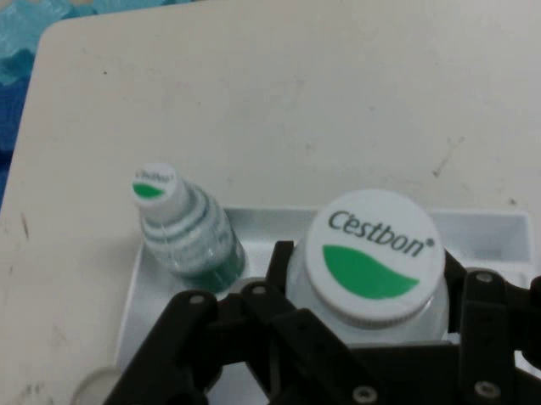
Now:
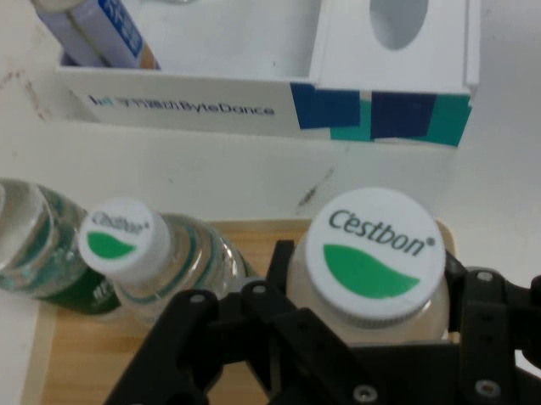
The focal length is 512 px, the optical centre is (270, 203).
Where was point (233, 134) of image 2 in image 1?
out of view
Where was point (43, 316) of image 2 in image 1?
out of view
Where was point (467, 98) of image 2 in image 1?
out of view
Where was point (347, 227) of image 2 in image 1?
moved
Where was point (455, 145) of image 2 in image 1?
out of view
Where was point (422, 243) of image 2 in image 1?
moved
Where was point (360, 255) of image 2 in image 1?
moved
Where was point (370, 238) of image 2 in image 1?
moved
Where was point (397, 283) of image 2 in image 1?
moved
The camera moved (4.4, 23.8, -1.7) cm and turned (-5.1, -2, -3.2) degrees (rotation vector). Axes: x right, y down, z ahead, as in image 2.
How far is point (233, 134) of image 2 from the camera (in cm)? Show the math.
Same point in image 1: out of view, so can't triangulate
Depth by eye ≈ 43.4 cm
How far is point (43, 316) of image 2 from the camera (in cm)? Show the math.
Same point in image 1: out of view, so can't triangulate
Depth by eye ≈ 38.0 cm
